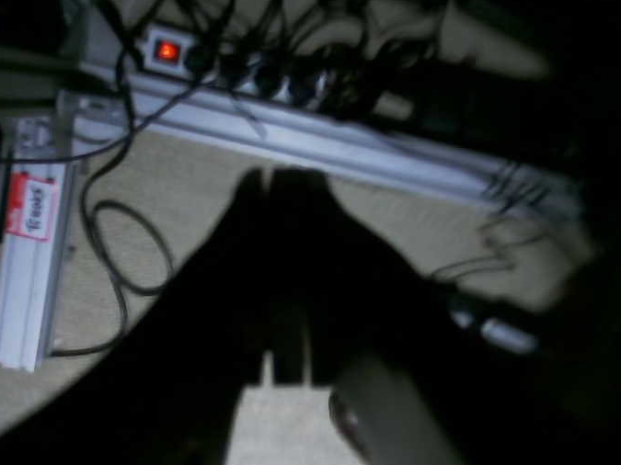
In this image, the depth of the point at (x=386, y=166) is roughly 64.3 cm.
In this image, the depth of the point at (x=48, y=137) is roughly 59.0 cm.
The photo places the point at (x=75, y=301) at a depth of 72.3 cm.
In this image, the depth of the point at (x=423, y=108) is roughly 63.7 cm.
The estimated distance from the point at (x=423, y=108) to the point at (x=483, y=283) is 28.8 cm.
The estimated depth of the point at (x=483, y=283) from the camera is 76.1 cm.
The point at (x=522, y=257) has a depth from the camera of 75.5 cm.
